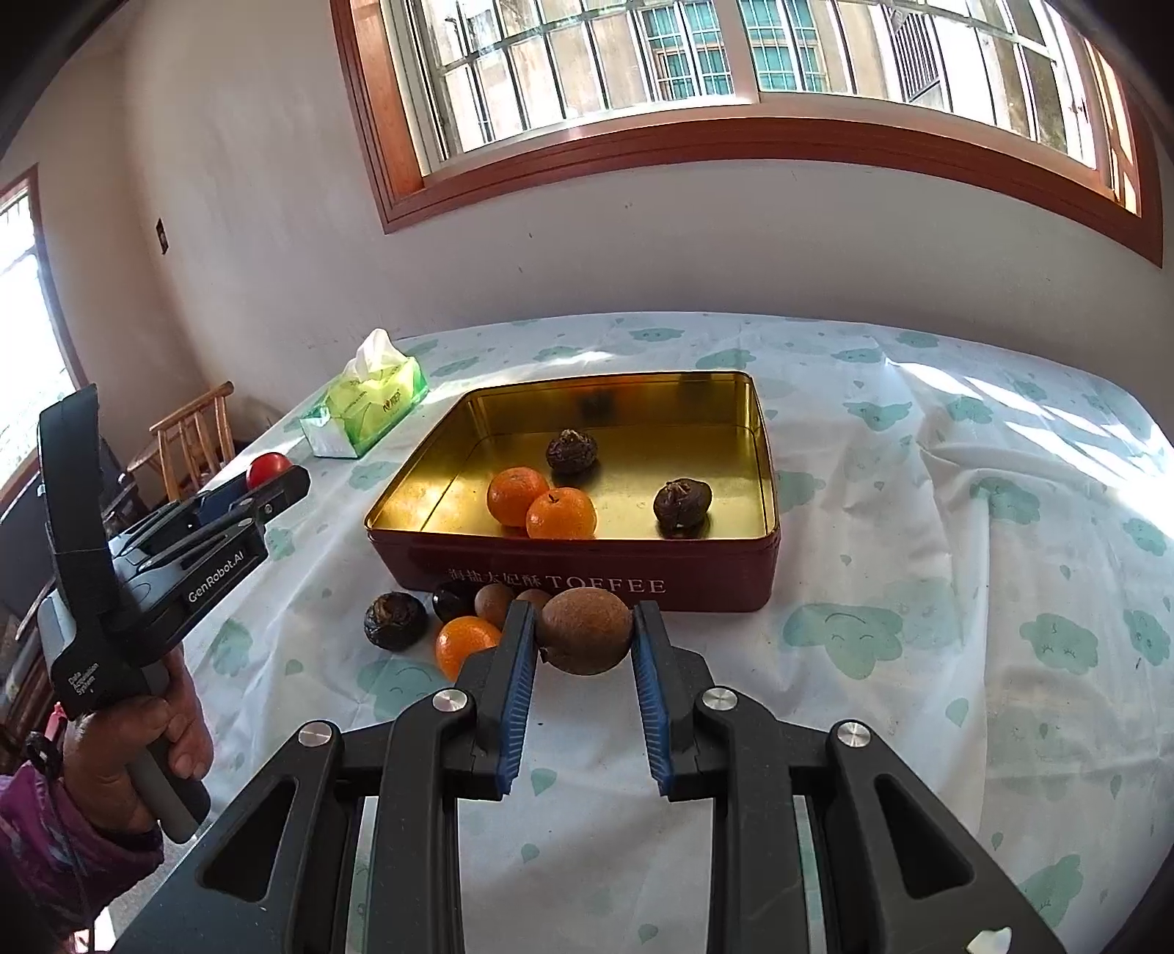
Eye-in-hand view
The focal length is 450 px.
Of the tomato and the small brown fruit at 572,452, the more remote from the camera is the small brown fruit.
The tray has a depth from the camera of 360 millimetres.
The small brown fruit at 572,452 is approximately 37 millimetres in width.
